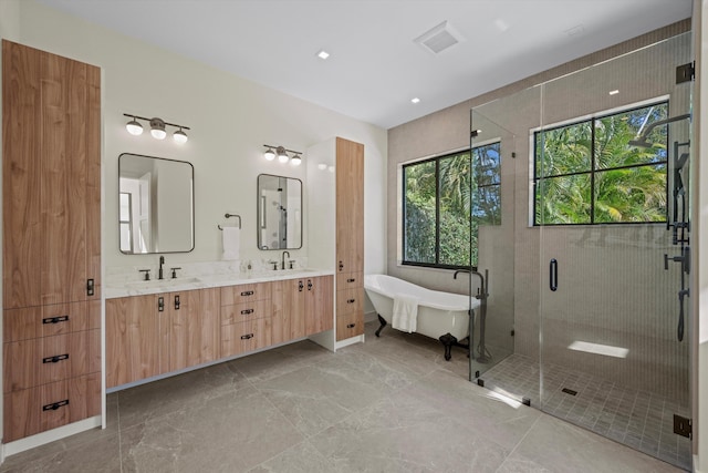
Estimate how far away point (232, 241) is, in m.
3.383
